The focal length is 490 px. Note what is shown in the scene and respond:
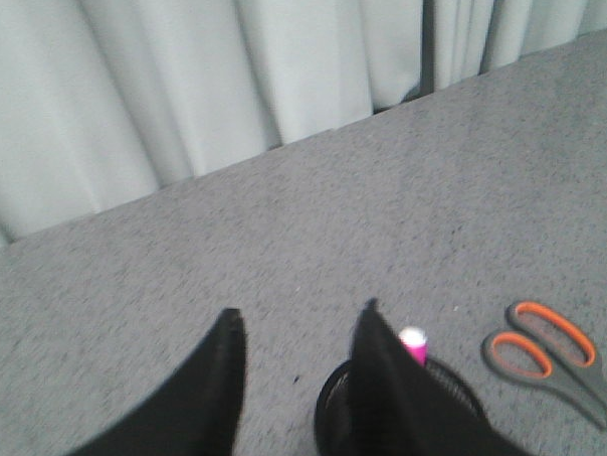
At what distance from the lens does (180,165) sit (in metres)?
0.559

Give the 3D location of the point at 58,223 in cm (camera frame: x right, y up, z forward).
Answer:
(-25.7, 0.5, 52.5)

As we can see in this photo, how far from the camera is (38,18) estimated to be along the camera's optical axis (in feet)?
1.221

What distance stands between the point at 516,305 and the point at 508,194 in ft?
0.485

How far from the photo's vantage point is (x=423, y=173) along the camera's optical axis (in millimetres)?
546

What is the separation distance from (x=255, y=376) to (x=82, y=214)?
0.271m

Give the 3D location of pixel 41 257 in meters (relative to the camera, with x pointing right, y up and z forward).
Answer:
(-0.251, -0.028, 0.480)

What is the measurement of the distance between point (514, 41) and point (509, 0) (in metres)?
0.062

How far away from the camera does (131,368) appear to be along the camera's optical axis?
0.395 m

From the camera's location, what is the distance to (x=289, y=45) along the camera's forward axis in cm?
51.4

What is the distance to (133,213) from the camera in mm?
517

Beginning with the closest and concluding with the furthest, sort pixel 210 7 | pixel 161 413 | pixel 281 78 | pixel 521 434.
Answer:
pixel 161 413, pixel 521 434, pixel 210 7, pixel 281 78

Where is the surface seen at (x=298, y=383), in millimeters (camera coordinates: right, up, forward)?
(-3, -117, 382)

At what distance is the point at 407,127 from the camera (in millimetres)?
607

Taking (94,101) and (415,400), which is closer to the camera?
(415,400)

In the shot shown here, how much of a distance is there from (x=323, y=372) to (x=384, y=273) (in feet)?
0.365

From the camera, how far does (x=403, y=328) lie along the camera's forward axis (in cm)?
41.0

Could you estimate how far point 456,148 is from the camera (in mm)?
574

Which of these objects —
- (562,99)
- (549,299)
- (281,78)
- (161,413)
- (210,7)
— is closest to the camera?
(161,413)

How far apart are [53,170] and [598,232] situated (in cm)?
52.6

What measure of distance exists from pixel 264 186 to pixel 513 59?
17.20 inches

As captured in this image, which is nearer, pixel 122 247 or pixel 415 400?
pixel 415 400

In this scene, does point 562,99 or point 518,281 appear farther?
point 562,99
